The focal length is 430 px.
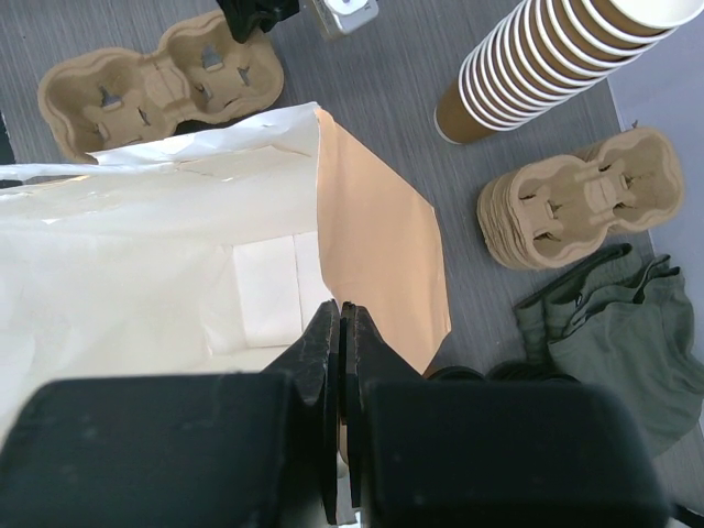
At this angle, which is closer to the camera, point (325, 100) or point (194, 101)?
point (194, 101)

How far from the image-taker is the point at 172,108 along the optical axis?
1.314 feet

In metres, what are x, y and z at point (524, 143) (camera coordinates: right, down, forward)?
(0.214, -0.151, 0.538)

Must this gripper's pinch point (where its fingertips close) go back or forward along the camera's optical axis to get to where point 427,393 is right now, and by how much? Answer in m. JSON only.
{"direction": "back", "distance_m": 0.115}

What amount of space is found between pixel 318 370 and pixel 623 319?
54.8cm

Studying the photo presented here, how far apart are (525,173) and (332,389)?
0.39 metres

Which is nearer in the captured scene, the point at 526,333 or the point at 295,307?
the point at 295,307

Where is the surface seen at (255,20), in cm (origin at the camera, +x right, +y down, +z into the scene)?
(-8.4, -20.8, 36.6)

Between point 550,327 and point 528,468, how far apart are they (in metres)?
0.51

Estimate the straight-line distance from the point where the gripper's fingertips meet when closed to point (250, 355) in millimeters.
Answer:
281

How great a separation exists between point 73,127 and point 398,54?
1.146 ft

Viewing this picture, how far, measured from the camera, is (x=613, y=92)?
576mm

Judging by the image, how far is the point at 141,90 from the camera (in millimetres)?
428

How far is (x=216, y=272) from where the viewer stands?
0.39 metres

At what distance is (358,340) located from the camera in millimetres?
106

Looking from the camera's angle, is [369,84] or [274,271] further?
[369,84]

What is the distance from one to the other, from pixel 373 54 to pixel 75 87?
1.015 ft

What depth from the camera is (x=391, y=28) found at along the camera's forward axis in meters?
0.50

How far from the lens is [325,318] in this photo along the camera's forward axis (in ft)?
0.42

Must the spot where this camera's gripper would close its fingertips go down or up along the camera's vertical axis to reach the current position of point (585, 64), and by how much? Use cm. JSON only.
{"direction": "up", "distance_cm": 15.9}

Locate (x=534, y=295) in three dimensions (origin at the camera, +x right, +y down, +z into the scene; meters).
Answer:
(0.221, 0.039, 0.525)

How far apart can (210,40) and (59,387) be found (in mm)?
474

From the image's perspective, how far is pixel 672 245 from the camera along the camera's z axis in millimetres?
557

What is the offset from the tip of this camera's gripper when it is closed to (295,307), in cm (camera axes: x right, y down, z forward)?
(-5.3, 2.4, 26.4)

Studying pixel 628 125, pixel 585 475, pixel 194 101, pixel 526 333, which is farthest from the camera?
pixel 628 125

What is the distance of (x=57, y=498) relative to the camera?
0.096ft

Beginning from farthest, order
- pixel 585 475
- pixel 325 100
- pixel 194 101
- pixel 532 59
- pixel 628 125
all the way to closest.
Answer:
1. pixel 628 125
2. pixel 325 100
3. pixel 194 101
4. pixel 532 59
5. pixel 585 475
